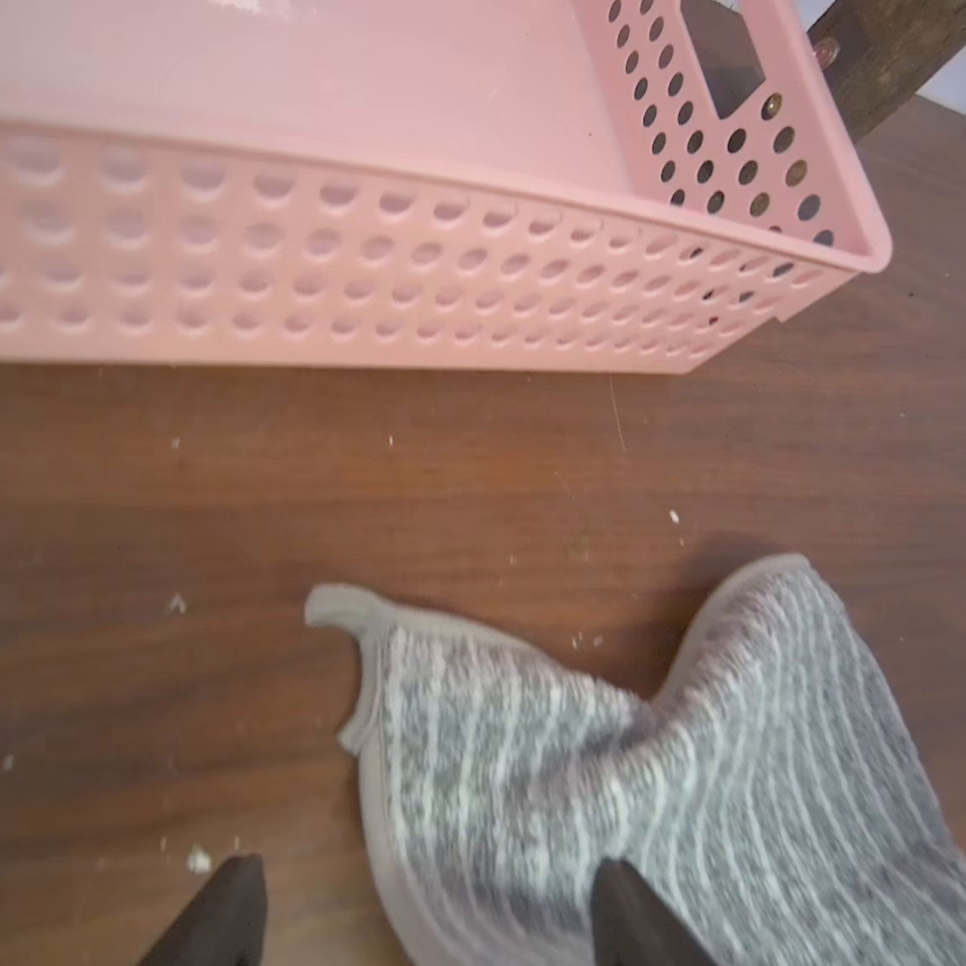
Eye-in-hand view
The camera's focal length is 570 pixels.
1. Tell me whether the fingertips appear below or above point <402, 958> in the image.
above
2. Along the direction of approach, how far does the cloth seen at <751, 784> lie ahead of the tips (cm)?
8.2 cm
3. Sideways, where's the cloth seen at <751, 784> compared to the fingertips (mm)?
right by 119 mm
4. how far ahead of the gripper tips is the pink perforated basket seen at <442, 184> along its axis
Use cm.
8.4 cm
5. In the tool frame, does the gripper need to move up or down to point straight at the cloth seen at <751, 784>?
down
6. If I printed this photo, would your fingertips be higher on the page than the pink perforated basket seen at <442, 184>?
no
